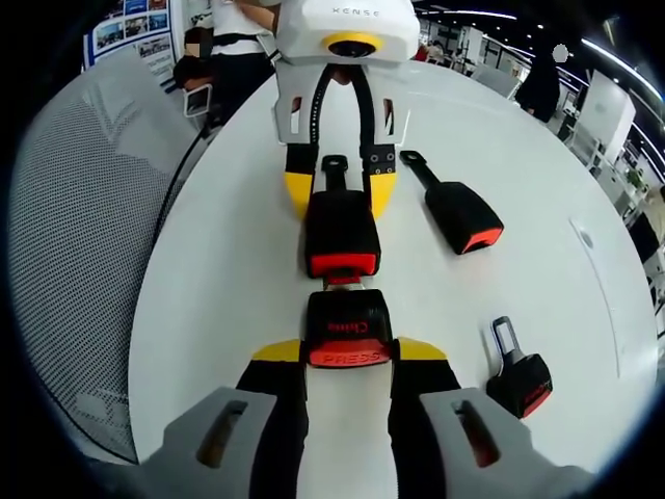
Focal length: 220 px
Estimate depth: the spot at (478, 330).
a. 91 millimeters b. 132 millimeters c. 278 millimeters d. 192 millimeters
b. 132 millimeters
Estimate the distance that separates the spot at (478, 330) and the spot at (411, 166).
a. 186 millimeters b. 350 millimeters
a. 186 millimeters
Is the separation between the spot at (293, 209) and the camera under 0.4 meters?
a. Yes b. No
a. Yes
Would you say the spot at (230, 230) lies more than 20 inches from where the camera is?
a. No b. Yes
a. No
